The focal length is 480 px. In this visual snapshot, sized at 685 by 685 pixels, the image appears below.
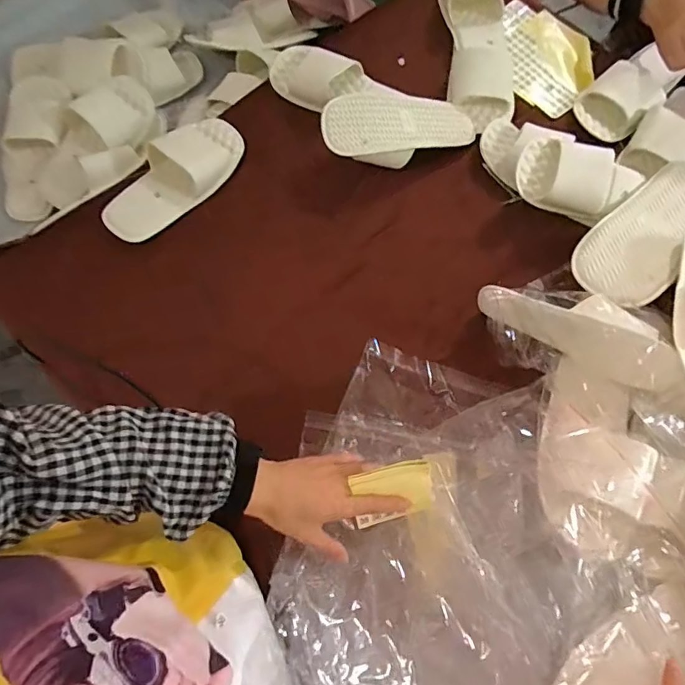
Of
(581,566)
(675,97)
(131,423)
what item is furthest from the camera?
(675,97)

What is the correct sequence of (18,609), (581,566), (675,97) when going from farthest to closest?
(675,97) > (581,566) > (18,609)

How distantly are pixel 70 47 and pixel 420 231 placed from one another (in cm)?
62.9

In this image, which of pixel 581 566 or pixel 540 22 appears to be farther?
pixel 540 22

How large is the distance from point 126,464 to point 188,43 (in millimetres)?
770

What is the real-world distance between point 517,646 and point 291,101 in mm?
752

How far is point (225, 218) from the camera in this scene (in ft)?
2.160

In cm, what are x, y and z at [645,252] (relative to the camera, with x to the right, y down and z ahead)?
(38.3, -11.4, 60.7)

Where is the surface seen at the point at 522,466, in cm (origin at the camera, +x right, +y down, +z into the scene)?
(19.7, 13.6, 52.6)

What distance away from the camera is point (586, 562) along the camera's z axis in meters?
0.474

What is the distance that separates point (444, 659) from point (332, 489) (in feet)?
0.629

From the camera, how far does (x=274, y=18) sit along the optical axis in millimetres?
867

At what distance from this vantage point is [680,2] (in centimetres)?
66.9

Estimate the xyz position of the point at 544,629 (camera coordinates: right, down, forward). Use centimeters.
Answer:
(18.9, 26.8, 44.9)

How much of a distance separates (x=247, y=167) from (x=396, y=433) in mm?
425

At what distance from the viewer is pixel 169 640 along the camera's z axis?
0.331 m

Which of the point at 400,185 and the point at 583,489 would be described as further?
the point at 400,185

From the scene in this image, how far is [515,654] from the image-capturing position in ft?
1.464

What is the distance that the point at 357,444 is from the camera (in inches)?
22.85

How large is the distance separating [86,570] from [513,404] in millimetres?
438

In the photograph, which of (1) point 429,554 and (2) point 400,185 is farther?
(2) point 400,185

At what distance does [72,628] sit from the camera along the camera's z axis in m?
0.276

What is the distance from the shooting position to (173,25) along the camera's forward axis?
864mm
